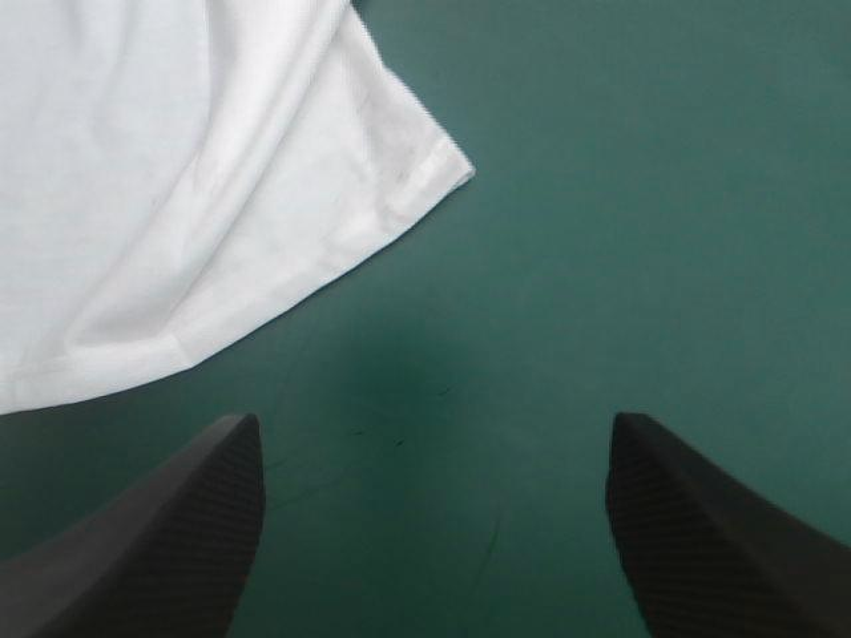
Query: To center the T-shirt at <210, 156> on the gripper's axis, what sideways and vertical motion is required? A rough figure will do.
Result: 10cm to the left, 2cm up.
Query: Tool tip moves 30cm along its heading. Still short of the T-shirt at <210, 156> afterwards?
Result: nope
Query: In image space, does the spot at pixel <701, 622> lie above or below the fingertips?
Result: Below.
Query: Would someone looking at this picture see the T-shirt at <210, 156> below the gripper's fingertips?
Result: Nope.
